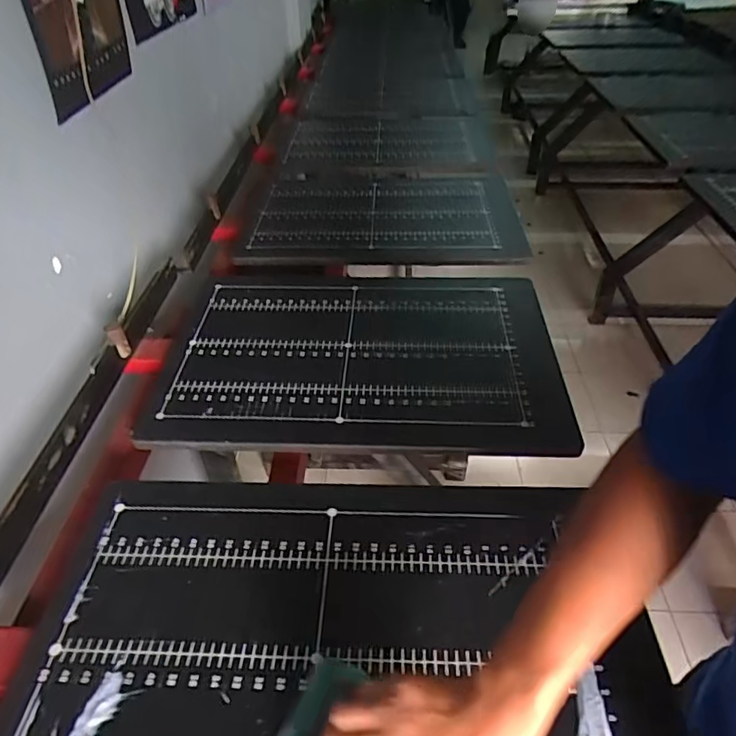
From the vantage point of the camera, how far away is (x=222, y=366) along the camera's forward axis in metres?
0.849

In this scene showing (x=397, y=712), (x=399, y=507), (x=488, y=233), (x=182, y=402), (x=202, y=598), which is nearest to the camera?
(x=397, y=712)

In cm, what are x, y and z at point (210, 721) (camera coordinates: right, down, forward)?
(-13.8, 30.9, 47.7)

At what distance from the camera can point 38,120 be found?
83.6 centimetres

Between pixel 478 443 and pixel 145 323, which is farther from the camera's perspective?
pixel 145 323

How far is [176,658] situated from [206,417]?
12.98 inches

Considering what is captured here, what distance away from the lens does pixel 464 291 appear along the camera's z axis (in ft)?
3.254

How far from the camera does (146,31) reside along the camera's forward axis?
113.5 centimetres

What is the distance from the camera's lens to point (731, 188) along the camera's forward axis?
1.320 metres

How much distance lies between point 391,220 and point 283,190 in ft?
1.158

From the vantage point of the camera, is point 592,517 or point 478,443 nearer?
point 592,517

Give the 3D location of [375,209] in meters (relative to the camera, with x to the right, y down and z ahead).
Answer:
(0.017, -0.371, 1.274)

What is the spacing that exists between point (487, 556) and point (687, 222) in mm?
1960

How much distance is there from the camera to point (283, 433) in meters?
0.735

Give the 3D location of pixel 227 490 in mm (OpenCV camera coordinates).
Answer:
(-170, 148, 659)

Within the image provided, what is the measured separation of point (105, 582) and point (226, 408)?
276 millimetres

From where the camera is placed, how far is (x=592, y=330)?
2.435m

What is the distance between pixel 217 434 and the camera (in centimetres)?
74.5

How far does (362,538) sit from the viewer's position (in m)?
0.609

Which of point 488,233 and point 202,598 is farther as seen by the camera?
point 488,233

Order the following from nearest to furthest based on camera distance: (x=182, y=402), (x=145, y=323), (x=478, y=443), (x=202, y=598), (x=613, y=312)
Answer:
(x=202, y=598) → (x=478, y=443) → (x=182, y=402) → (x=145, y=323) → (x=613, y=312)

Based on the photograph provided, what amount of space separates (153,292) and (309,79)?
167.1cm

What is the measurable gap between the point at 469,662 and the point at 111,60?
3.747 ft
